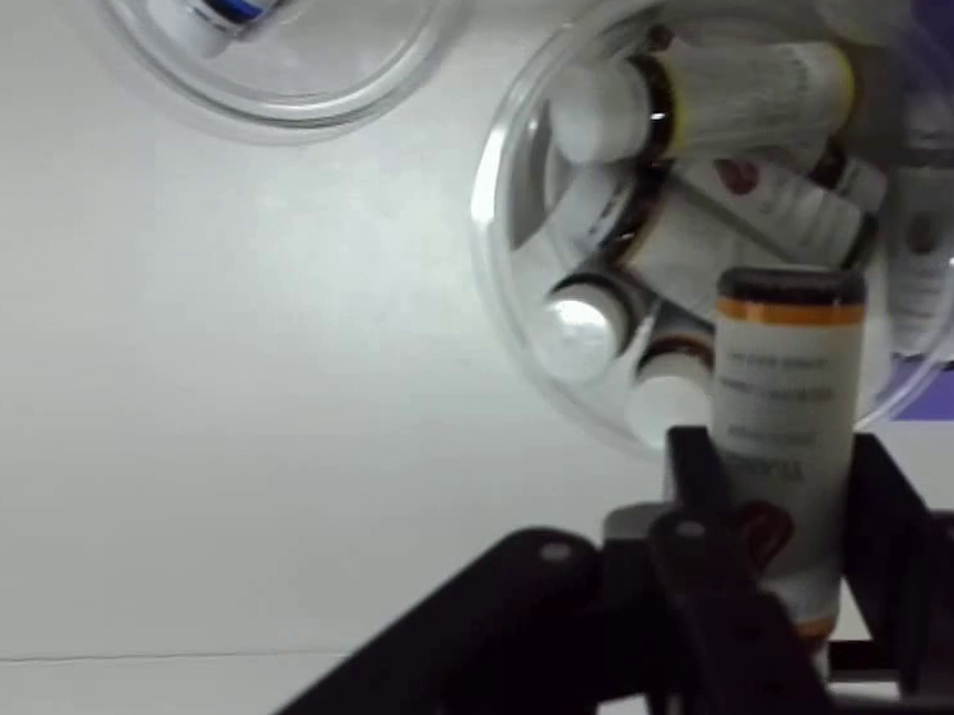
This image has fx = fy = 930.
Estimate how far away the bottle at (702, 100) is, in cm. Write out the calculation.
Real size ≈ 2.4 cm
Edges: (697, 47), (707, 152)
Size in pixels = √((707 − 697)² + (152 − 47)²) = 105 px
Depth = focal length × real size / size in pixels = 930 × 2.4 / 105 = 21.3 cm
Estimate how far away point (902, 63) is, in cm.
25.1
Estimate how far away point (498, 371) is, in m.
0.307
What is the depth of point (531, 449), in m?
0.318
